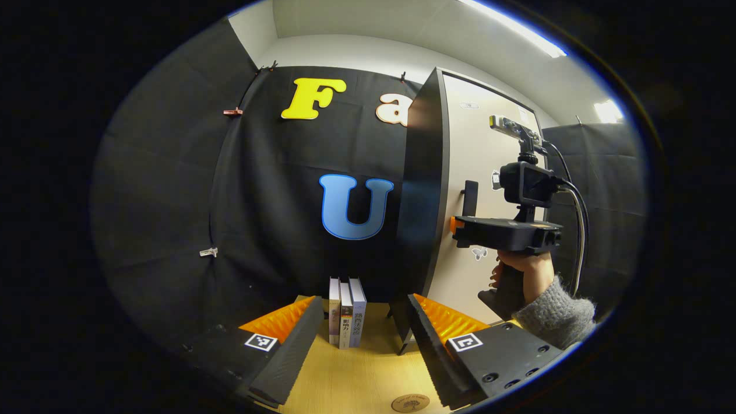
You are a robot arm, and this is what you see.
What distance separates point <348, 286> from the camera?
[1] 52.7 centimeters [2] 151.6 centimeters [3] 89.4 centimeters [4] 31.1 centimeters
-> 1
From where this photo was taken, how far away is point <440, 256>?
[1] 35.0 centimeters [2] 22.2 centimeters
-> 1
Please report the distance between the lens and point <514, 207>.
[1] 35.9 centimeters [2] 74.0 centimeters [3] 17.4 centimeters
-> 1
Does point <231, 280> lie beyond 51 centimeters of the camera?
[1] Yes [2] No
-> 1
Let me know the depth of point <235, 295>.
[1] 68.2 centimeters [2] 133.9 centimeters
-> 1
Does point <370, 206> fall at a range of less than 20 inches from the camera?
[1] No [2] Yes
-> 1
